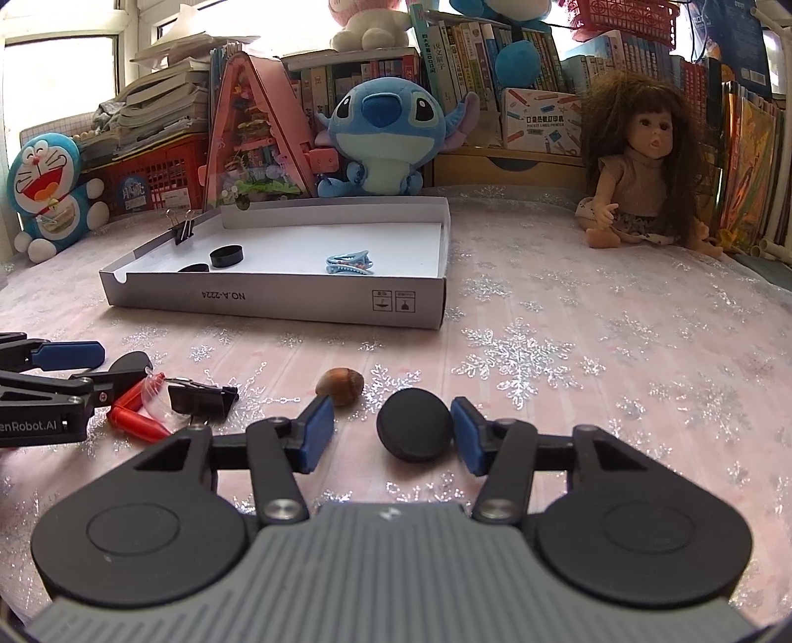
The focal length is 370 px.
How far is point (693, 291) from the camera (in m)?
0.267
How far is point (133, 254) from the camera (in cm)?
30.1
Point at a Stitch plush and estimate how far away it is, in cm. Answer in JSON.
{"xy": [389, 126], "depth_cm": 39.2}
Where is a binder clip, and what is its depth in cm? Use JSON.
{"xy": [182, 228], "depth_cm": 37.1}
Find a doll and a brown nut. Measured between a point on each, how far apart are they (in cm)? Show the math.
Doll: at (639, 144), depth ~ 34.5 cm
Brown nut: at (342, 385), depth ~ 17.6 cm
Difference across the image ~ 41.3 cm
Depth difference = 34.5 - 17.6 = 16.9 cm
Straight-line distance = sqrt(difference across the image**2 + depth difference**2) = sqrt(41.3**2 + 16.9**2) = 44.6 cm
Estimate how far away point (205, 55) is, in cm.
49.1
